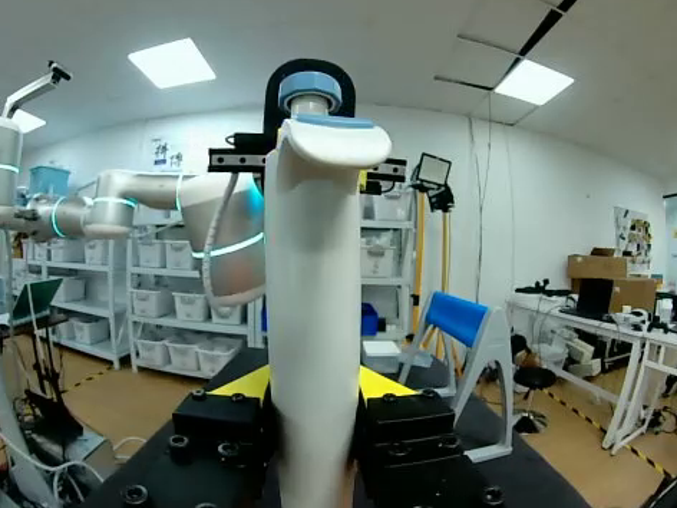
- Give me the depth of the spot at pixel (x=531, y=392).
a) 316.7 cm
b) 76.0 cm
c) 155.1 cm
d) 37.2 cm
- c
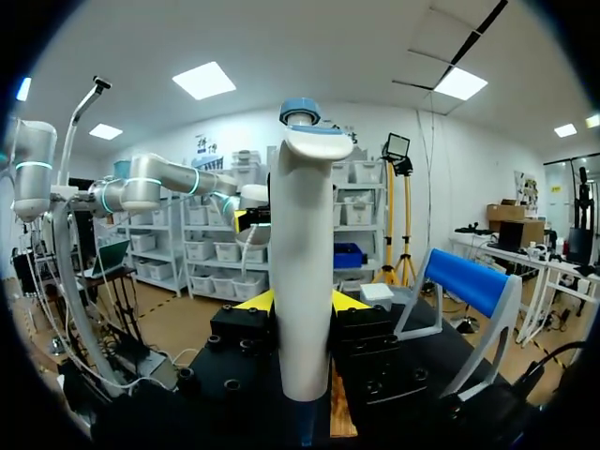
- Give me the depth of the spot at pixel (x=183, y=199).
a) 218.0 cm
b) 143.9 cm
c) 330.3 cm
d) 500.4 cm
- a
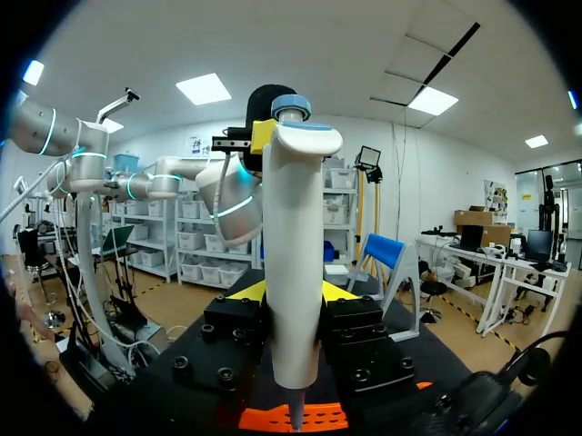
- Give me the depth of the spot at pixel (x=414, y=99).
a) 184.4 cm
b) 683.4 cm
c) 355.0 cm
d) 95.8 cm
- a
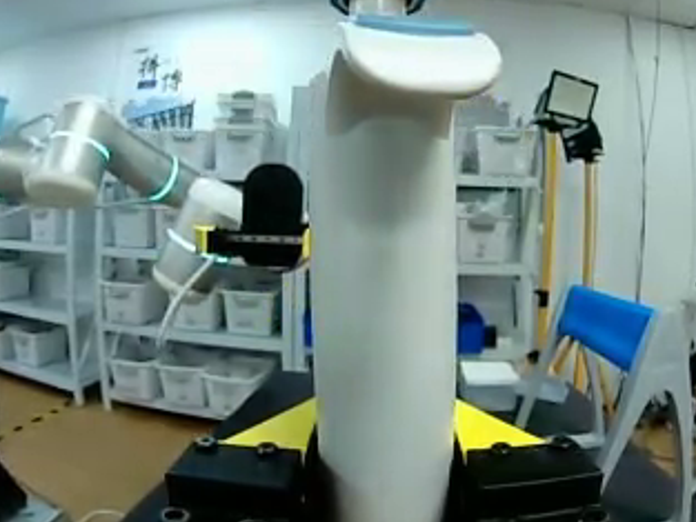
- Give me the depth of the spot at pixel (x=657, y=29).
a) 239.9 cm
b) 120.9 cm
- a
